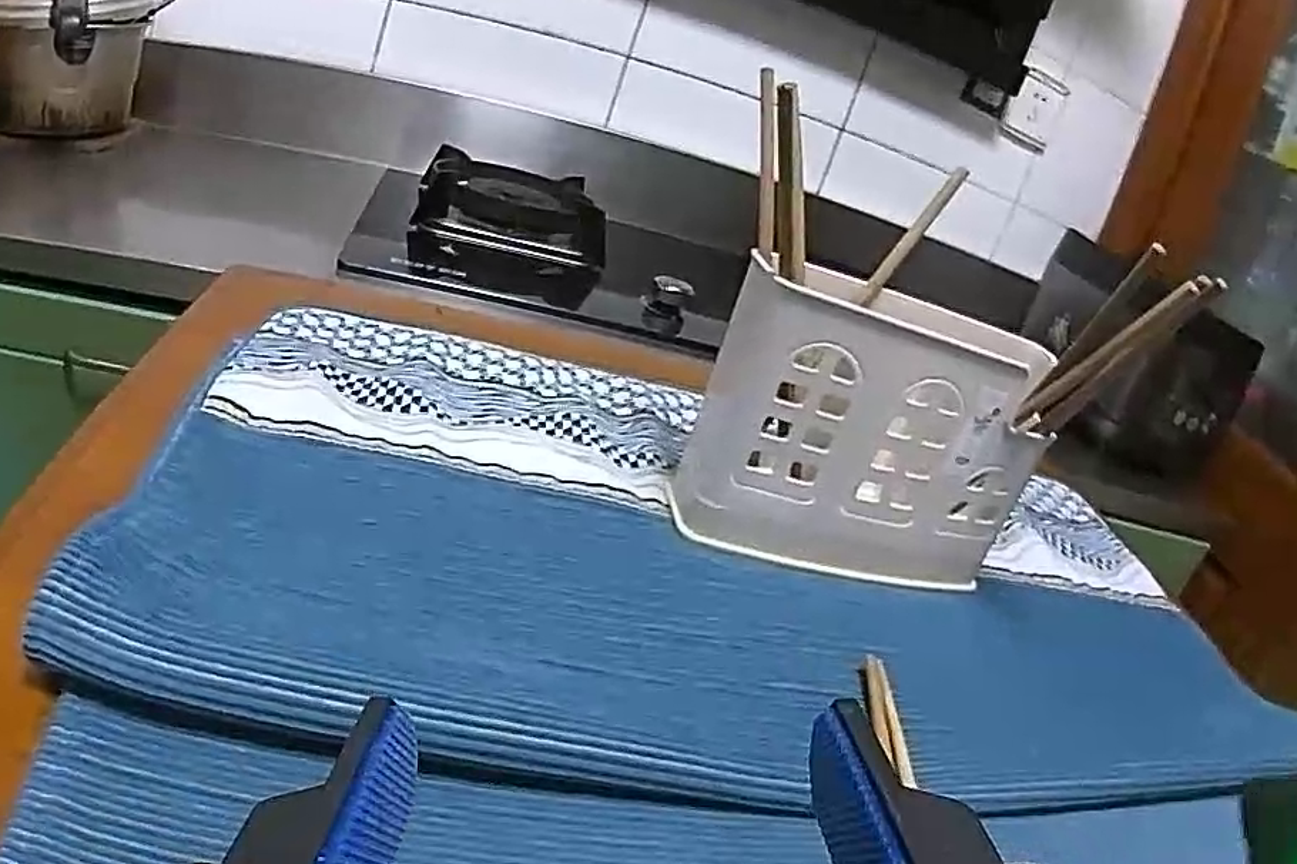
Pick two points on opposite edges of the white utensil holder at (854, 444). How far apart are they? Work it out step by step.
Actual size ≈ 15.6 cm
Opposite edges: (822, 571), (917, 300)
Size in the image = √((917 − 822)² + (571 − 300)²) = 287 px
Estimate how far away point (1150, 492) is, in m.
0.932
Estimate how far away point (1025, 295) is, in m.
1.319
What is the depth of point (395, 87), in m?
1.042
